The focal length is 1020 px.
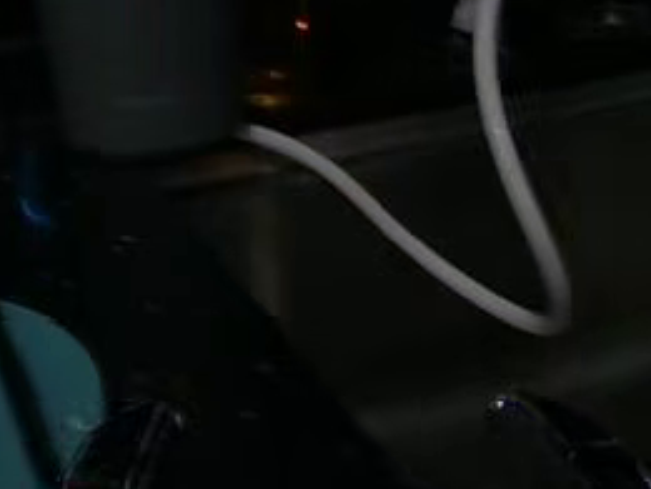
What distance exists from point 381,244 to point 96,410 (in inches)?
15.05

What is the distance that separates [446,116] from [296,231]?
12.9cm

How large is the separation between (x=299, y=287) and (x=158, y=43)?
17.1cm

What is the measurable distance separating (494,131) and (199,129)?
0.565 ft

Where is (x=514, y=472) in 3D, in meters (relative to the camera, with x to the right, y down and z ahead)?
(0.019, 0.023, 0.103)

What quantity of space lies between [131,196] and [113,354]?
0.179 meters

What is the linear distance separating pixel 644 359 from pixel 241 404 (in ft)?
1.611

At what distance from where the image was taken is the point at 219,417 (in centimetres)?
29.8

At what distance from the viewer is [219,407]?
0.304 metres

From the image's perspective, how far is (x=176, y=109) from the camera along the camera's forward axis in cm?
56.9

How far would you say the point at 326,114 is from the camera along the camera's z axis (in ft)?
2.144

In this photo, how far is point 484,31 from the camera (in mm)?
533

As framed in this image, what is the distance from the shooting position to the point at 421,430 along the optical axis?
0.667 m

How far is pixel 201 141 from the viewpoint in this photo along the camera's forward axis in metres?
0.586

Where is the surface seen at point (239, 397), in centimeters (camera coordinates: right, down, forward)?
(-2.7, 4.7, 30.9)

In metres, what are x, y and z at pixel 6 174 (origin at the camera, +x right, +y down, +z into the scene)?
(-0.180, -0.039, 0.564)

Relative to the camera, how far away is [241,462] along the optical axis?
0.275m

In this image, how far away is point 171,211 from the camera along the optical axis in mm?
485
